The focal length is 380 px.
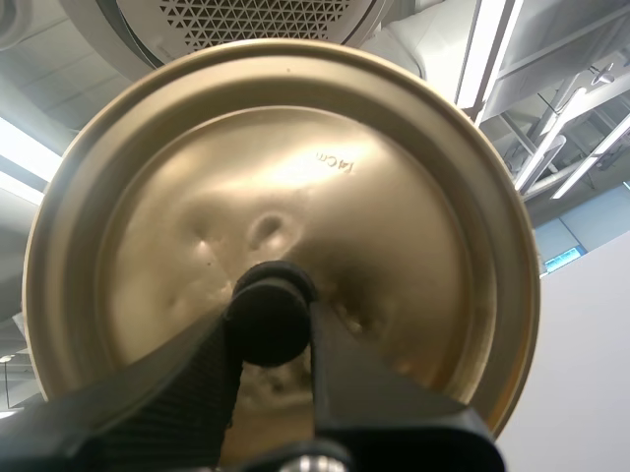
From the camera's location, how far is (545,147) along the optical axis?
1.658m

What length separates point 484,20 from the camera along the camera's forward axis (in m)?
0.796

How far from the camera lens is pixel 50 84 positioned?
0.915 meters

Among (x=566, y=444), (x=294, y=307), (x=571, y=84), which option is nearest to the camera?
(x=294, y=307)

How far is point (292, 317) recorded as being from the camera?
11.8 centimetres

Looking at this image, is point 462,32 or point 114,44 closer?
point 114,44

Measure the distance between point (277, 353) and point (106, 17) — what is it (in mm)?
613

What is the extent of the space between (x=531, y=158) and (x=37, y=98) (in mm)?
1840

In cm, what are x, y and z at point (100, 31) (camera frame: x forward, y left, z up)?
(52.9, 30.9, 28.4)

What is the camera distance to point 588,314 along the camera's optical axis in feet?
1.449

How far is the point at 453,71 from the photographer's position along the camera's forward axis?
1.070 meters

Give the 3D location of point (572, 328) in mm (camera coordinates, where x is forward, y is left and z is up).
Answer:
(453, -299, -113)

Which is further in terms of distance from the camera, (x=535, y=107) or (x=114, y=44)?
(x=535, y=107)

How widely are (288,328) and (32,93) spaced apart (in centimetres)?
111.7

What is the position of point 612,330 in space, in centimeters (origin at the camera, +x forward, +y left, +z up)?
(43.0, -33.0, -10.9)

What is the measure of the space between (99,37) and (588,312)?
73.2 cm

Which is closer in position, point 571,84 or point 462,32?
point 462,32

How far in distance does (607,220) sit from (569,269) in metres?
3.062

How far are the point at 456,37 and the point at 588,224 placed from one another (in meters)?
2.574

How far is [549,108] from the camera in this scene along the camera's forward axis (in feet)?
5.655

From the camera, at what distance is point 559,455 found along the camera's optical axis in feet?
1.478

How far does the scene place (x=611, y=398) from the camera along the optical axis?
0.438 m

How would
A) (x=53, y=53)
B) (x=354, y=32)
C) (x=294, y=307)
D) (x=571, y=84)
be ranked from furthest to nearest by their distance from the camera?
(x=571, y=84), (x=53, y=53), (x=354, y=32), (x=294, y=307)
